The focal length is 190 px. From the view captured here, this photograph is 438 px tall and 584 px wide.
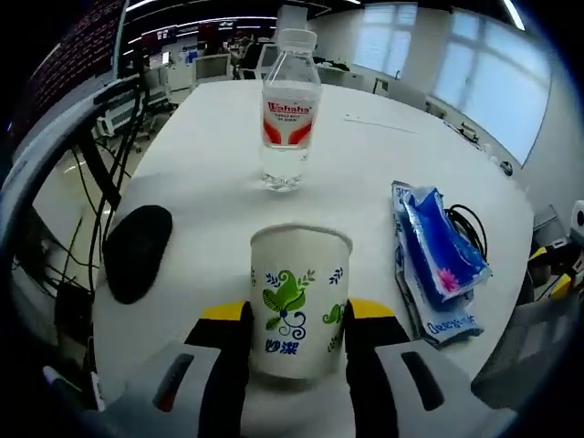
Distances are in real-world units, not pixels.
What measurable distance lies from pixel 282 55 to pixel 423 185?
31.1 cm

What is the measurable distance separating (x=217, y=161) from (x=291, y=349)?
0.824ft

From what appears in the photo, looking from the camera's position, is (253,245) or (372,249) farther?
(372,249)

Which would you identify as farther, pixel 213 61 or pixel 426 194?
pixel 213 61

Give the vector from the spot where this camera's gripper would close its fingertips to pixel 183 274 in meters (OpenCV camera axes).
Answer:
(-0.095, -0.002, 0.015)

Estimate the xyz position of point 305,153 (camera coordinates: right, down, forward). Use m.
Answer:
(0.008, -0.066, 0.192)

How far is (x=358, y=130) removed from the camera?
405 mm

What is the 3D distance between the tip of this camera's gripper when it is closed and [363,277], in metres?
0.074

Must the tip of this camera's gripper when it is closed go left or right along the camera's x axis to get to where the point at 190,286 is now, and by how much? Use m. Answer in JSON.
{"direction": "left", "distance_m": 0.086}

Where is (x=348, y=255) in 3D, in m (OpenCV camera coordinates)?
(0.029, 0.022, 0.107)

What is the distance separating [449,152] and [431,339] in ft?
2.198

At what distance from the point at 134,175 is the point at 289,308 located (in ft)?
0.964

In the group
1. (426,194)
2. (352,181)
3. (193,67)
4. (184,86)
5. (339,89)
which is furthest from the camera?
(184,86)

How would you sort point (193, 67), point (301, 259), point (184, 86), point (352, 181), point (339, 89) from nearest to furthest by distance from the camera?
point (301, 259) → point (352, 181) → point (339, 89) → point (193, 67) → point (184, 86)

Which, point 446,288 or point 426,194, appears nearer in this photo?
point 446,288

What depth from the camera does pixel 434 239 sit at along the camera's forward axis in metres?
0.170

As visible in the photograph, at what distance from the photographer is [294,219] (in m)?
0.198

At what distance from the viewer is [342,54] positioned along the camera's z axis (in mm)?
3145

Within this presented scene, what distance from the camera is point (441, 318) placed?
12.5 centimetres

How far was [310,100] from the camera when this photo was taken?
0.480ft

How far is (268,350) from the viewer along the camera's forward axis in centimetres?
8.3

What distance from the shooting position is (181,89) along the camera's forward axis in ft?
10.400

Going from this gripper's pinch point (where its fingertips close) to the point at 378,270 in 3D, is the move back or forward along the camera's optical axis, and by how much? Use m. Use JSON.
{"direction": "forward", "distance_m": 0.045}

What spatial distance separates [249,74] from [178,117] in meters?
2.051

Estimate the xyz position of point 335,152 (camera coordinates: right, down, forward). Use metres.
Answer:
(0.064, -0.109, 0.309)

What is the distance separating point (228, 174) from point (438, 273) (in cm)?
26.6

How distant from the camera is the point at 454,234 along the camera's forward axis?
0.158 m
